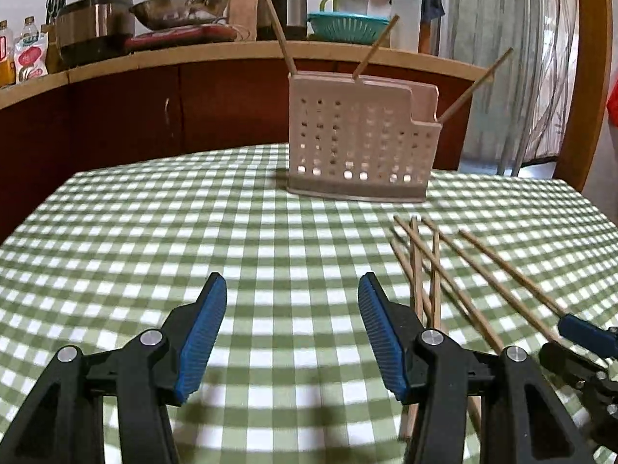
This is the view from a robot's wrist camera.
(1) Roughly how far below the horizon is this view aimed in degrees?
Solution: Approx. 35°.
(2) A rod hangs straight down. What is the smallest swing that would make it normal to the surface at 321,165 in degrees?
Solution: Approx. 90°.
